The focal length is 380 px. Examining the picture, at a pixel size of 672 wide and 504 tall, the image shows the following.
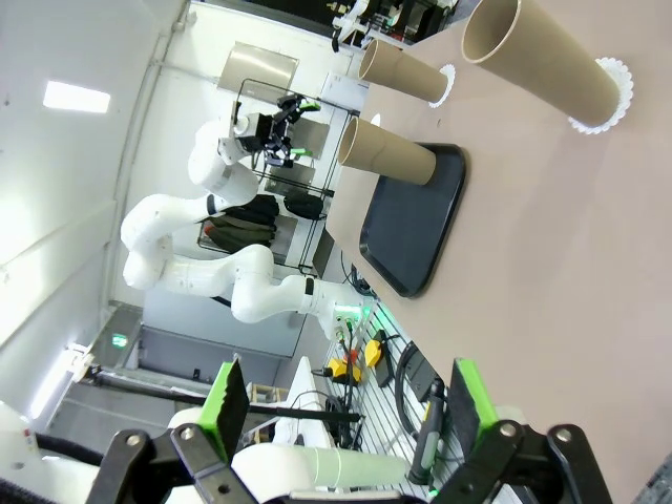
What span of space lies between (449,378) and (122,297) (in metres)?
4.796

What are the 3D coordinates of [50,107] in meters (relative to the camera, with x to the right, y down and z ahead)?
(-1.902, -1.034, 1.867)

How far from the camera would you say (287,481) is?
63.1 centimetres

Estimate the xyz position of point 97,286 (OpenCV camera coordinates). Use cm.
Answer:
(-267.0, 25.7, 366.2)

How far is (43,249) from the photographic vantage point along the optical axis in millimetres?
2225

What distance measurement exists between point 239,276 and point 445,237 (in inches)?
25.82

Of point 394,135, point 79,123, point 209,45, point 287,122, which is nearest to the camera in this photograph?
point 394,135

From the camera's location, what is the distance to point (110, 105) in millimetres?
2813

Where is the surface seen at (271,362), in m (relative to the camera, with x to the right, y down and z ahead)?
(-0.882, 1.341, 4.967)

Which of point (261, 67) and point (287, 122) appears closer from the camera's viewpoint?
point (287, 122)

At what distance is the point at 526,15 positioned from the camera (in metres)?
0.227

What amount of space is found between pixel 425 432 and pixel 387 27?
10.088 ft

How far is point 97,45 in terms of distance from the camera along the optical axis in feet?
7.053

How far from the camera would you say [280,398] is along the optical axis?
3.496 metres

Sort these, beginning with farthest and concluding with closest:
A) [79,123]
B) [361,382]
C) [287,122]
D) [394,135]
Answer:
[79,123] → [361,382] → [287,122] → [394,135]

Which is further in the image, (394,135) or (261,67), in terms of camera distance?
(261,67)

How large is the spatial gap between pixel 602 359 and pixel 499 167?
29.4 centimetres

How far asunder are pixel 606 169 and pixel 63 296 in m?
3.711

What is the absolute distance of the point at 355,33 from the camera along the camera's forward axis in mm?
3077

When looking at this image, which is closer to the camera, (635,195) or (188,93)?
(635,195)

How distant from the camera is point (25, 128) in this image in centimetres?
166.5

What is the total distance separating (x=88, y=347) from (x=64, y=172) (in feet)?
6.878

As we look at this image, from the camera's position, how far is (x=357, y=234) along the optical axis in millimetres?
950
